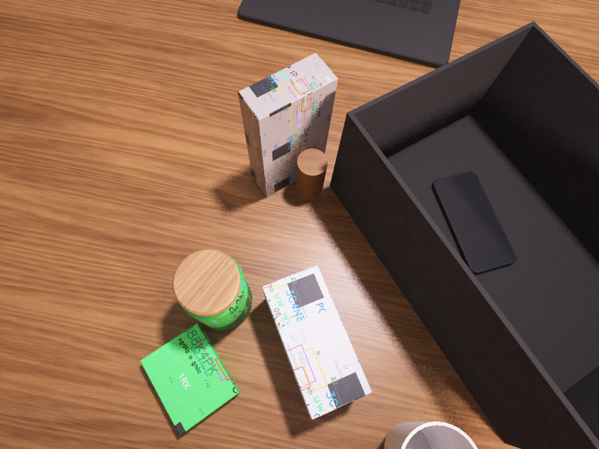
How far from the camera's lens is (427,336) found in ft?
1.623

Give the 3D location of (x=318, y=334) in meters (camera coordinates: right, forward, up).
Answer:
(0.020, 0.414, -0.115)

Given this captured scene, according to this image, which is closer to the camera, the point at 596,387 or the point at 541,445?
the point at 541,445

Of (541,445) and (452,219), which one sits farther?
(452,219)

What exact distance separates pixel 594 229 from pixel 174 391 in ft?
1.837

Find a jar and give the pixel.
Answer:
[213, 289]

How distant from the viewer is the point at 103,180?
555 mm

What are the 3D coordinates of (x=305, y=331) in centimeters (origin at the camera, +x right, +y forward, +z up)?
(0.7, 41.4, -11.3)

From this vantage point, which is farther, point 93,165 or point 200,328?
point 93,165

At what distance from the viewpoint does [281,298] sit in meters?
0.425

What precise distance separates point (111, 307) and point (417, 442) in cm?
40.0

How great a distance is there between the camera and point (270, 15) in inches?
25.88

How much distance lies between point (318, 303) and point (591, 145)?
371 millimetres

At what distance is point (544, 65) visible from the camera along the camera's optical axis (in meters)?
0.467

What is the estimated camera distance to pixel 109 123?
58.8cm

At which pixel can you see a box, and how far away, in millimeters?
(315,342), 411 millimeters

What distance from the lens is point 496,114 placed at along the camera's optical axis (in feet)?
1.857

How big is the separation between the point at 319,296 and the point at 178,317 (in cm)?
18.9

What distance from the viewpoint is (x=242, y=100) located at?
394 mm

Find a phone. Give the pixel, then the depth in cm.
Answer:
(473, 223), 53.8 cm
